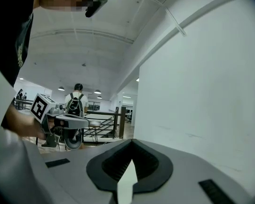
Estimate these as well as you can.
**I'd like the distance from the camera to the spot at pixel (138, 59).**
1.468 m

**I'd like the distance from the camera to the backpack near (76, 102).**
1.169 m

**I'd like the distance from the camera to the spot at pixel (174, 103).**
0.601 m

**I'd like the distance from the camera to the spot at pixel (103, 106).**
5.122 m

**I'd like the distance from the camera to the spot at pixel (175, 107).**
0.579 m

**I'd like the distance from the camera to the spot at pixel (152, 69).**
1.009 m

